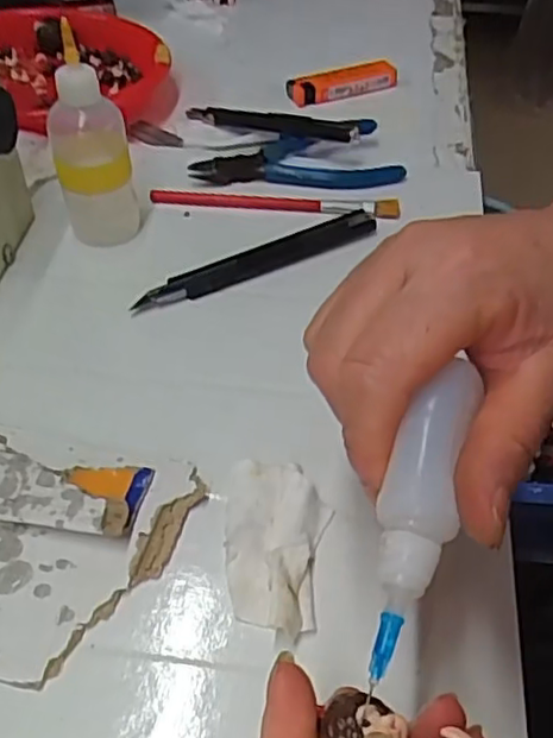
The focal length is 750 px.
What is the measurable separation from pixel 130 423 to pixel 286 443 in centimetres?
7.0

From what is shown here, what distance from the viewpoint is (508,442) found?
0.667 ft

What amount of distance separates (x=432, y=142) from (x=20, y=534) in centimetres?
37.2

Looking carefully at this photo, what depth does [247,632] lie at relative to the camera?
0.263 meters

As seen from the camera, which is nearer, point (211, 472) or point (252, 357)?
point (211, 472)

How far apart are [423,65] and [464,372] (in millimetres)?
441

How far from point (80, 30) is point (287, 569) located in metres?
0.466

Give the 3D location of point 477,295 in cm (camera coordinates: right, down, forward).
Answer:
(5.5, -2.0, 20.7)

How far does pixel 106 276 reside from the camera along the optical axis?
404mm

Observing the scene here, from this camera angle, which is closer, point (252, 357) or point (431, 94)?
point (252, 357)

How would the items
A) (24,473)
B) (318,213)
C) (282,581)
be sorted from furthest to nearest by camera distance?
(318,213)
(24,473)
(282,581)

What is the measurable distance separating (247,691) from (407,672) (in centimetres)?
5.7

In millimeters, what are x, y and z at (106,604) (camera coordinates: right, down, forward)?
(-63, 87, 269)

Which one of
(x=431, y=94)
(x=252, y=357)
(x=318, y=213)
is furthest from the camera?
(x=431, y=94)

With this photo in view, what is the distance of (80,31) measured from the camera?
0.577 metres

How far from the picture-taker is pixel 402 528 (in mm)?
200

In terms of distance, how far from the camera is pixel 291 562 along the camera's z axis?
273mm

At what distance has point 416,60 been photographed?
1.939 feet

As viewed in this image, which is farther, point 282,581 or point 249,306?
point 249,306

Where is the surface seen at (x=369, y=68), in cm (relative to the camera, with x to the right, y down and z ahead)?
(6.6, -21.0, 55.1)

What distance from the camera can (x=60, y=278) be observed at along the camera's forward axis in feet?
1.325

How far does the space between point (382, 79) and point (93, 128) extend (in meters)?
0.253

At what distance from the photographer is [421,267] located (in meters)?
0.214
